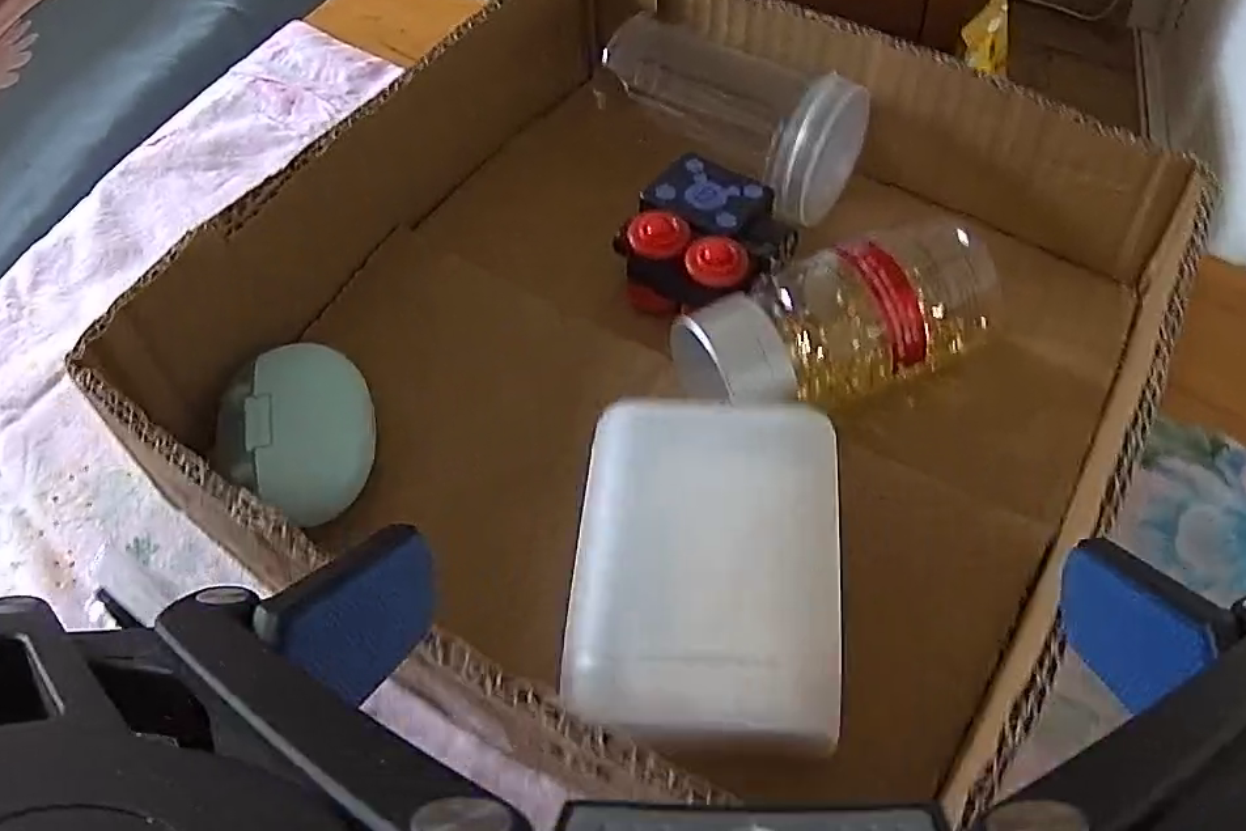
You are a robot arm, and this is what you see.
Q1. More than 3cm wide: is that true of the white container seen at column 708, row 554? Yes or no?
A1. Yes

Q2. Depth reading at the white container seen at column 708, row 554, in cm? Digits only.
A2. 22.1

